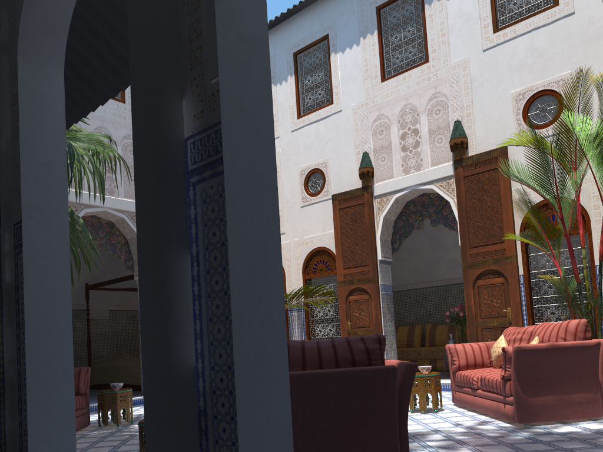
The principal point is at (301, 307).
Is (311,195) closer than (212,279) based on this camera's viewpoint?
No

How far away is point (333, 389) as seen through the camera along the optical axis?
1.98 meters

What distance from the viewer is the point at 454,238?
8.14 m

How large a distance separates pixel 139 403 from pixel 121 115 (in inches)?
141

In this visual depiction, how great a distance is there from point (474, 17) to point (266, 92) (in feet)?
18.3

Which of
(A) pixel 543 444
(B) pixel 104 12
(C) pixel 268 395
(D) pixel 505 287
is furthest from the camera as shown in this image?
(D) pixel 505 287

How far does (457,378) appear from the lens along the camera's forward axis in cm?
448

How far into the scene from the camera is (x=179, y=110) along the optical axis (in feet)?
4.29

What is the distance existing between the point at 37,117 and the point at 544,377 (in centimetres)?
326

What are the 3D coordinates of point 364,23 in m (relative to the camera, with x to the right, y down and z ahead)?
(0.80, -3.58, 6.51)

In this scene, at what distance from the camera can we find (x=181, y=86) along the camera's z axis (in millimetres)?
1320

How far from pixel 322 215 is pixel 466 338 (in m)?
2.48

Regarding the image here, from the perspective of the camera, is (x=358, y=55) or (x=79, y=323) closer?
(x=358, y=55)

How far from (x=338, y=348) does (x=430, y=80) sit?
4912 mm

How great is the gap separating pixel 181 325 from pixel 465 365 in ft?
12.1

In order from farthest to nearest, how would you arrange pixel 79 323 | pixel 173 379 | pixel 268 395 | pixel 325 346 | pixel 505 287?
1. pixel 79 323
2. pixel 505 287
3. pixel 325 346
4. pixel 173 379
5. pixel 268 395

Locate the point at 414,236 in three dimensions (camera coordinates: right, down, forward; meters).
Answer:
(1.89, -1.18, 8.60)

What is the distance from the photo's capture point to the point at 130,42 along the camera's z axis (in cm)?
122

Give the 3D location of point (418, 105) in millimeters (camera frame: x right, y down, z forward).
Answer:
(1368, -2359, 6008)

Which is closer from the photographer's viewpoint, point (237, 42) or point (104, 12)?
point (237, 42)

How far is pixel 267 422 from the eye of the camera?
1011 millimetres

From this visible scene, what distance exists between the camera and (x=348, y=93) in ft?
21.9

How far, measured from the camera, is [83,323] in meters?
8.67
